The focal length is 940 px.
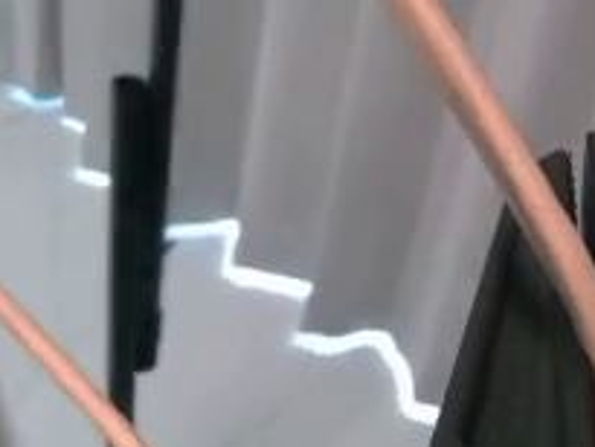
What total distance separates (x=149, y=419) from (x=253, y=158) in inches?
17.10

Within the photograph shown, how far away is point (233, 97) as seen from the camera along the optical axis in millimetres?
1584

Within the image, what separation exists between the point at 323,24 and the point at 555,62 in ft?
1.27

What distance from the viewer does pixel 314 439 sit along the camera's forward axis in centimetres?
147.0

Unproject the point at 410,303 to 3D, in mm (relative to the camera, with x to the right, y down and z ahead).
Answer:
(187, 130, 1544)

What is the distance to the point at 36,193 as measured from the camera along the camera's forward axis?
1.81 m

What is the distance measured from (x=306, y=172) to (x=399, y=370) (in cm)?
36.2

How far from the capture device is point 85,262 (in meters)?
1.68

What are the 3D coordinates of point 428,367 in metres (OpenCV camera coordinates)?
(0.213, 0.233, 1.532)

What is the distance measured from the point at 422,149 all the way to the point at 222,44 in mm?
382

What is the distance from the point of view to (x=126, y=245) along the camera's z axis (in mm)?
814

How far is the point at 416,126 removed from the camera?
4.480 feet

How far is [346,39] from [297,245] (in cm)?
40.9

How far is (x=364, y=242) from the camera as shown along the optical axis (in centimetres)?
151.9

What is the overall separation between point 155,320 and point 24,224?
906 mm

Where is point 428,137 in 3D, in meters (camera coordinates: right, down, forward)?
(0.191, -0.125, 1.370)

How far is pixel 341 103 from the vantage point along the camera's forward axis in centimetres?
144.1

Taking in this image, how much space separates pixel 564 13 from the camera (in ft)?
3.59
